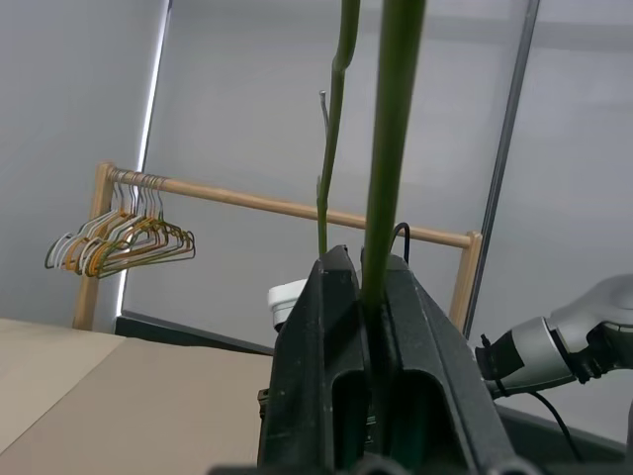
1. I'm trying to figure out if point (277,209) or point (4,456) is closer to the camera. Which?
point (4,456)
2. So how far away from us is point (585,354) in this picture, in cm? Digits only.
37
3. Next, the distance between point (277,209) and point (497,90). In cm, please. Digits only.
87
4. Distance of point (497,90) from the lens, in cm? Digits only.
121
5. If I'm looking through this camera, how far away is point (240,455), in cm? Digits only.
45
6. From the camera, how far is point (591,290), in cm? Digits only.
40
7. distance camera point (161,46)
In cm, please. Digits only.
136
